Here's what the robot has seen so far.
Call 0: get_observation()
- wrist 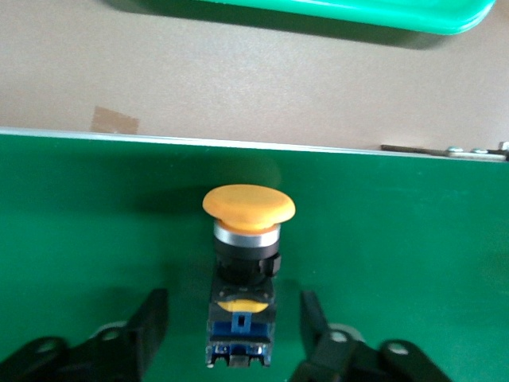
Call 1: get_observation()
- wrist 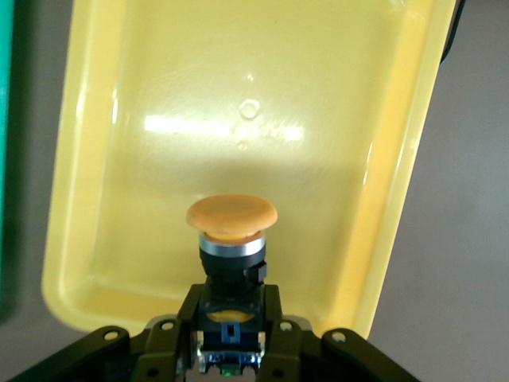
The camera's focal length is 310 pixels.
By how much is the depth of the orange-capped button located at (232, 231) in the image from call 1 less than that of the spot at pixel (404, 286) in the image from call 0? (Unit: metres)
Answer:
0.040
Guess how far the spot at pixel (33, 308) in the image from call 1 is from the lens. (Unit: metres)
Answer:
0.267
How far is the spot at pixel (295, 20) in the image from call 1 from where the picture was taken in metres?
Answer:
0.245
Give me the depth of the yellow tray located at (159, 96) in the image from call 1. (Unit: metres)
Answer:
0.248
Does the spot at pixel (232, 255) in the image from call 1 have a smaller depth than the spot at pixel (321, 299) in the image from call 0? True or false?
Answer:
true
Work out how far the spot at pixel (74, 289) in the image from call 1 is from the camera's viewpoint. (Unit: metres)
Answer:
0.247
